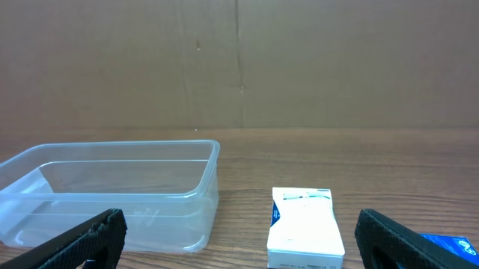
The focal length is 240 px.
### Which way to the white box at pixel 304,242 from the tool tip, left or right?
Right

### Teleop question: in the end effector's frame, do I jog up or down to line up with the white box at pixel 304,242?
Down

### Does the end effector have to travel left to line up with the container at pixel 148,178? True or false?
True

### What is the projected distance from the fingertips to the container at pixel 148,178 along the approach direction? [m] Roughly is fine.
About 0.27m

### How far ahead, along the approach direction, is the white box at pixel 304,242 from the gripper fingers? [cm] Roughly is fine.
About 12cm

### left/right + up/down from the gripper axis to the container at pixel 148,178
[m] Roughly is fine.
Left by 0.15m, then down by 0.17m

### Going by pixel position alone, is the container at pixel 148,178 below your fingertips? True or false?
False

